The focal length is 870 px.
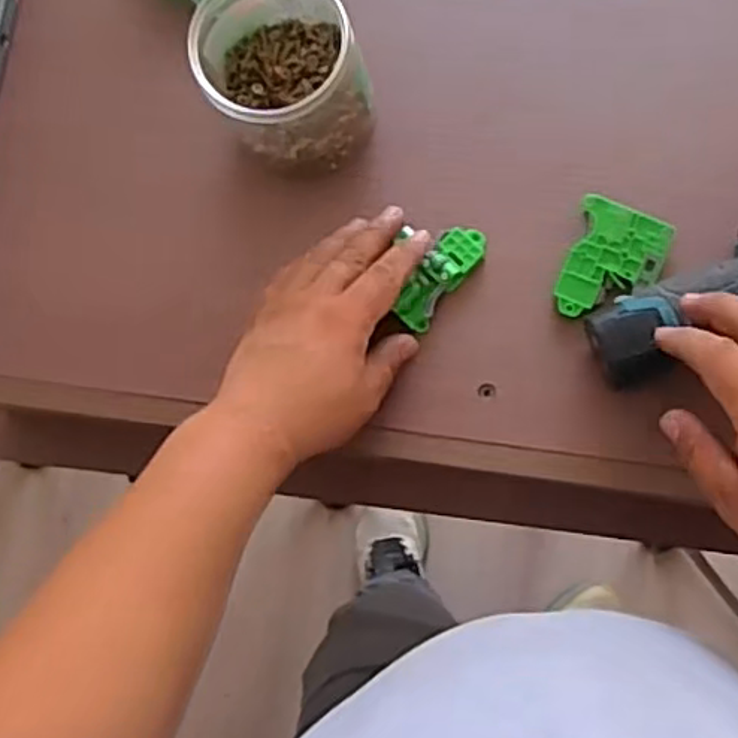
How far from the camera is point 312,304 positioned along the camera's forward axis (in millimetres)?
535

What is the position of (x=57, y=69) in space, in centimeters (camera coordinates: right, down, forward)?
(-22.7, -22.2, 67.8)

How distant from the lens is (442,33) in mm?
638

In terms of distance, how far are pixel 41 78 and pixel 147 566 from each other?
0.409 metres

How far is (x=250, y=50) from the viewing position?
0.602 m

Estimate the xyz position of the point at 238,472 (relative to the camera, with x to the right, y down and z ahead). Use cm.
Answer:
(-6.9, 5.6, 48.1)

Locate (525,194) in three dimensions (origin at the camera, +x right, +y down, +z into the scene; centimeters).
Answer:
(10.9, -12.0, 59.5)

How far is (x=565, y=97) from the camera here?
605 mm

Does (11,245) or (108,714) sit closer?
(108,714)

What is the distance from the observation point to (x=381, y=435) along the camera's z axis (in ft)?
1.868

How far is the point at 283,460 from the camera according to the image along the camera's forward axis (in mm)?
499

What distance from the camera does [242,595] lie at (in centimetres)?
145.7

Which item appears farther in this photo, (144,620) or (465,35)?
(465,35)

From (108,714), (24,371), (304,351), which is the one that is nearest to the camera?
(108,714)

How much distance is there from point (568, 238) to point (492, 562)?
93.7cm

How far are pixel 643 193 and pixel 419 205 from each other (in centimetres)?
15.3

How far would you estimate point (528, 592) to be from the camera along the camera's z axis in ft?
4.610

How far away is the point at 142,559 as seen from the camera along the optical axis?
0.452m

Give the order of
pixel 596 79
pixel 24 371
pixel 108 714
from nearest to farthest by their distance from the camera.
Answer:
pixel 108 714 → pixel 596 79 → pixel 24 371

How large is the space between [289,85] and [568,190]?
201 mm

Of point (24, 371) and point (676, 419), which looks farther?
point (24, 371)

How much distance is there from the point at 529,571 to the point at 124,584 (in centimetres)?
105.8

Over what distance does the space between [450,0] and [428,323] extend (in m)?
0.248
